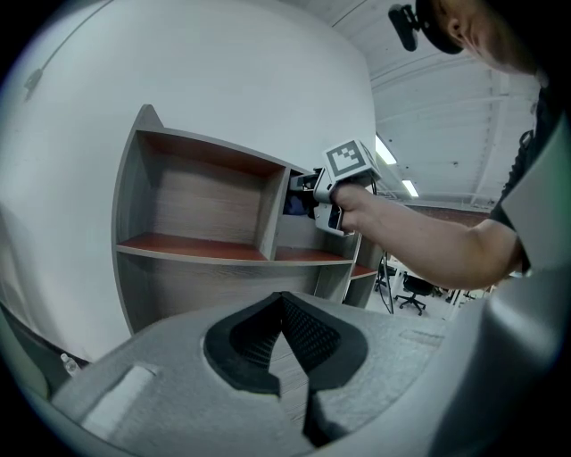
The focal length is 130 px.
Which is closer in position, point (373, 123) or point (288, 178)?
point (288, 178)

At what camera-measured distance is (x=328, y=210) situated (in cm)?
23.3

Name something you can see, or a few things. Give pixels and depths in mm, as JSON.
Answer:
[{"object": "cloth", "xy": [293, 204], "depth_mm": 295}]

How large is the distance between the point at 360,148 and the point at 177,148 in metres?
0.353

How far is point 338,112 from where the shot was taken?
508 mm

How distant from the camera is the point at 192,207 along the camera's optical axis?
0.305 metres

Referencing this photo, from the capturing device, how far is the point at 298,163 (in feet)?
1.445

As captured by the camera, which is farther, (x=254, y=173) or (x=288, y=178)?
(x=254, y=173)

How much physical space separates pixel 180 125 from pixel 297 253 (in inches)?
19.61

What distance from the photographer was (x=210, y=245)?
0.300 meters

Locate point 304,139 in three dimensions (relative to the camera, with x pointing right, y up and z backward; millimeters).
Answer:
(74, 318, -439)

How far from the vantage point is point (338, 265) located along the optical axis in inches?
18.69

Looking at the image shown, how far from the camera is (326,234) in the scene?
538mm

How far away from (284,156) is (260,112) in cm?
16.6

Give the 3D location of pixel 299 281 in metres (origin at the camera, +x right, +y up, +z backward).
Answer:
(0.059, -0.218, -0.508)

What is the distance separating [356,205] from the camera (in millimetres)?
204

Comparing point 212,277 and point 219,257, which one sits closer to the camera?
point 219,257

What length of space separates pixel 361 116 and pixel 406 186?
3.530 metres
